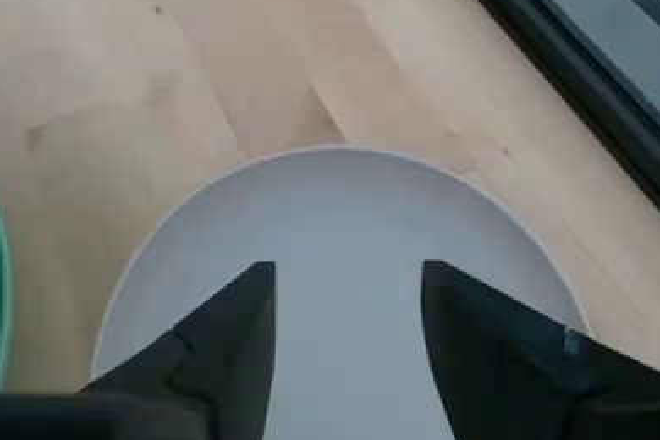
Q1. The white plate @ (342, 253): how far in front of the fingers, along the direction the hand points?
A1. roughly 11.8 cm

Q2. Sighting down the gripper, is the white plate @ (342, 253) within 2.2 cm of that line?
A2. nope

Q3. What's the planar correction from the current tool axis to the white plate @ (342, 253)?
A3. right by 1.0 cm, down by 5.5 cm

